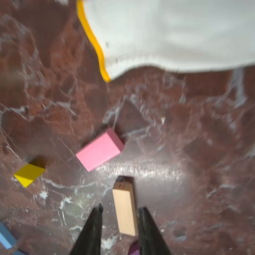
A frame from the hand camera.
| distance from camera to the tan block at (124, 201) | 22 cm |
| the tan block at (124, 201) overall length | 8 cm |
